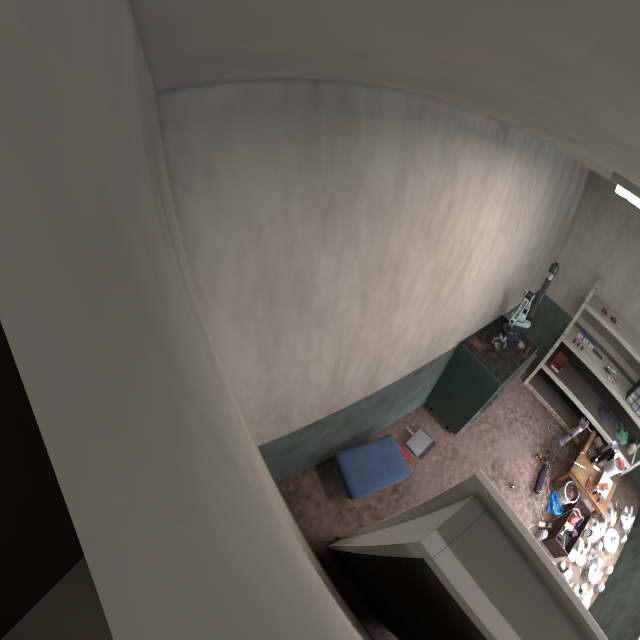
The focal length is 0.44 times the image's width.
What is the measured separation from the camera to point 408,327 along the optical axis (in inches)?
53.35

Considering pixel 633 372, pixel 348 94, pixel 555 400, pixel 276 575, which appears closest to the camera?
pixel 276 575

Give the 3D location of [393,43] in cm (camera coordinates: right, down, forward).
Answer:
(5.7, -21.4, 13.6)

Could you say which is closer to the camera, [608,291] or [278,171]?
[278,171]

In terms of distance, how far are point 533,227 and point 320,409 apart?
72.65 inches

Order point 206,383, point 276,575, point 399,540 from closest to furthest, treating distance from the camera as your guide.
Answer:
point 276,575 → point 206,383 → point 399,540

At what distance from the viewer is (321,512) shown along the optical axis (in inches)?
73.41

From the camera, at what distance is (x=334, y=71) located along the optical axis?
0.33 metres

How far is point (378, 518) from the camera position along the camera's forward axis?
1.82 meters

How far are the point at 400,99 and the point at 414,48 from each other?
57.6cm

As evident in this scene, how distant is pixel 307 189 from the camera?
2.091 ft

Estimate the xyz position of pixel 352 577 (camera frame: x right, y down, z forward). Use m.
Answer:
(0.202, 1.604, 1.222)

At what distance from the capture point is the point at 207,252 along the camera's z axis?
0.62 meters

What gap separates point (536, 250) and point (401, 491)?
2285 mm

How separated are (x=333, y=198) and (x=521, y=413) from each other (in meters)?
3.14

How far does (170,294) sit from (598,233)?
339.3 centimetres

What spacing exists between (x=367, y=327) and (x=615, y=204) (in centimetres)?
287.6

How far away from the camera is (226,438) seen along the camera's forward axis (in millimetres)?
116

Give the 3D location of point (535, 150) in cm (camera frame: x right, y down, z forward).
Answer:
(111.4, -87.6, 96.0)

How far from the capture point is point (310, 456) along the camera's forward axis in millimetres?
1939

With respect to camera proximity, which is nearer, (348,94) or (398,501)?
(348,94)

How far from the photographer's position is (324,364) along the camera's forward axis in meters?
1.18

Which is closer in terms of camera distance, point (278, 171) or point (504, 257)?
point (278, 171)
